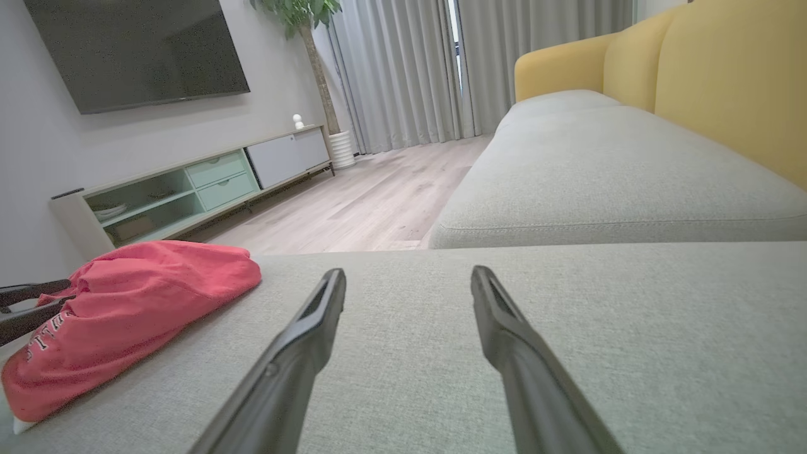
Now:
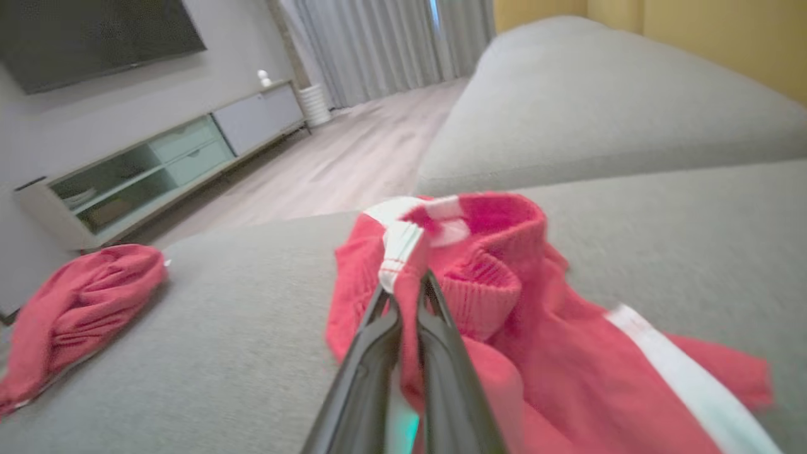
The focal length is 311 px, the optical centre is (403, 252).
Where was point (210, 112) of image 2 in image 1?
[245, 147]
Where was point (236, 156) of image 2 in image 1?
[262, 189]
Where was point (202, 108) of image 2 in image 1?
[237, 143]
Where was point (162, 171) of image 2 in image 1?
[192, 196]
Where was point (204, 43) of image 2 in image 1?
[248, 86]
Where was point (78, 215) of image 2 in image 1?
[105, 228]
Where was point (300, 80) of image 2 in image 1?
[330, 126]
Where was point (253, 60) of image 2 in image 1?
[290, 104]
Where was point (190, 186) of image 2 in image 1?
[215, 212]
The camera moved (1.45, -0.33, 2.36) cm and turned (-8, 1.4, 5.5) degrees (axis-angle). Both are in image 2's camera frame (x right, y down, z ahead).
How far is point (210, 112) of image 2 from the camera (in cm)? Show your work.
Same point in image 1: (245, 147)
Lens distortion: small
Without the rotation = (245, 147) rotated by (8, -1.4, -5.5) degrees = (214, 112)
Disparity in x = 214 − 210 = 4 px, too small to triangulate
Estimated depth ≈ 198.7 cm
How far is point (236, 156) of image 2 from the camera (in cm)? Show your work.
Same point in image 1: (262, 189)
Lens distortion: small
Without the rotation = (262, 189) rotated by (8, -1.4, -5.5) degrees = (240, 156)
Disparity in x = 240 − 236 = 4 px, too small to triangulate
Estimated depth ≈ 216.2 cm
